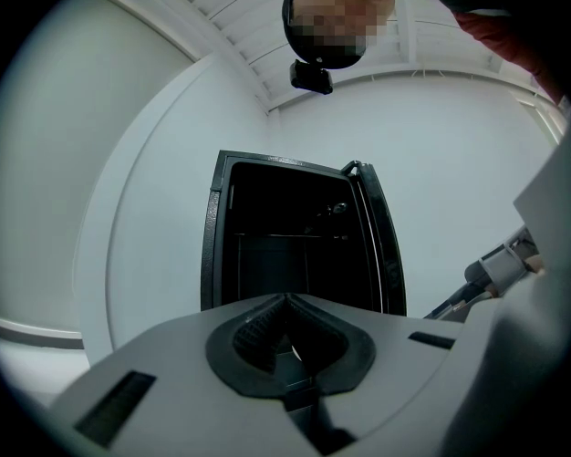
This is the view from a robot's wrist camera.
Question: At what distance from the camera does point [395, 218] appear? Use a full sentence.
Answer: The distance between the lens and point [395, 218] is 73.7 cm.

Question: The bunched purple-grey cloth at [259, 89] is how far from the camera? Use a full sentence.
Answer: I don't see a bunched purple-grey cloth.

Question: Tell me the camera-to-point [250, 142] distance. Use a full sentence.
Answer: In camera coordinates, point [250, 142] has a depth of 87.4 cm.

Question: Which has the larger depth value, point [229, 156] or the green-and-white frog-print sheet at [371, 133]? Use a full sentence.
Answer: I don't see any green-and-white frog-print sheet in this image.

